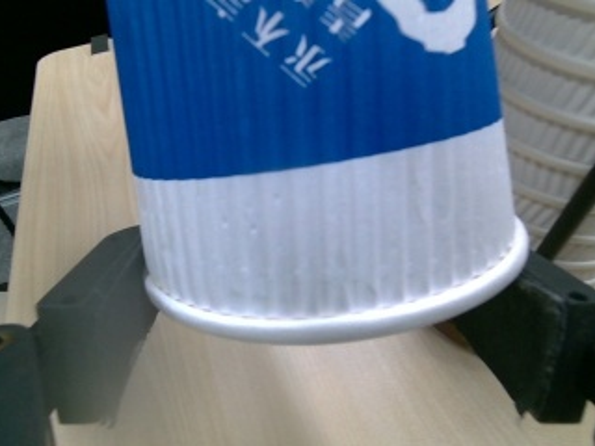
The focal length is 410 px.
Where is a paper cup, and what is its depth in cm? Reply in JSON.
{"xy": [333, 233], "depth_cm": 5.5}
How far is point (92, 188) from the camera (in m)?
0.303
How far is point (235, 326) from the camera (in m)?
0.061
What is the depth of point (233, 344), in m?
0.209
